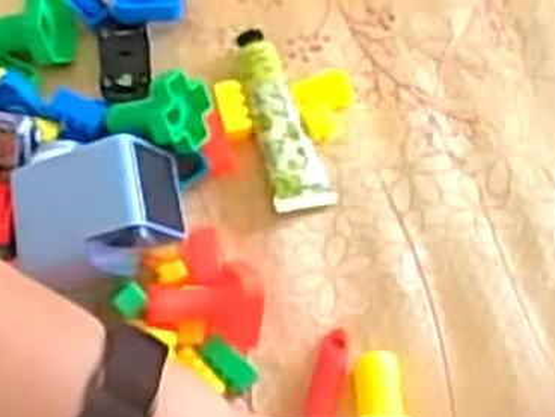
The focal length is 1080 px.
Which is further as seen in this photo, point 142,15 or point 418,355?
point 142,15

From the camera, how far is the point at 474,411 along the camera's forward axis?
0.577m

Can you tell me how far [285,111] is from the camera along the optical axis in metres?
0.621

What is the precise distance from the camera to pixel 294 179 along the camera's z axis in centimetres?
61.2

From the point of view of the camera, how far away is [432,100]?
0.647 meters

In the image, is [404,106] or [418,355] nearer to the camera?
[418,355]

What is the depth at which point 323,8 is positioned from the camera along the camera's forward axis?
67.0 centimetres

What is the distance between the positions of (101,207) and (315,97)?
153mm

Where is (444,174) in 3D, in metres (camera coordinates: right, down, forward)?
(0.096, -0.020, 0.625)

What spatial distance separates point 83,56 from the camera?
2.170ft

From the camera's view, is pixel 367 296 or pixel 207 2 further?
pixel 207 2

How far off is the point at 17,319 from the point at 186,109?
0.771 ft

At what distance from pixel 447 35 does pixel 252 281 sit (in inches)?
8.15

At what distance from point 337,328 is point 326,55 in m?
0.170

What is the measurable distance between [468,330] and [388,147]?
117 millimetres

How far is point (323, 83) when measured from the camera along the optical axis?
63.1 cm

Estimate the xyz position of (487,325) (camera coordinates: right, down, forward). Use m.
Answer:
(0.114, 0.064, 0.592)

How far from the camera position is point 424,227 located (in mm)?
614

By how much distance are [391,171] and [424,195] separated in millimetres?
24

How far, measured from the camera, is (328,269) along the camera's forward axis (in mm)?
609

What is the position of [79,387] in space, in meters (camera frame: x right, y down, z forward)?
(-0.071, 0.064, 0.385)
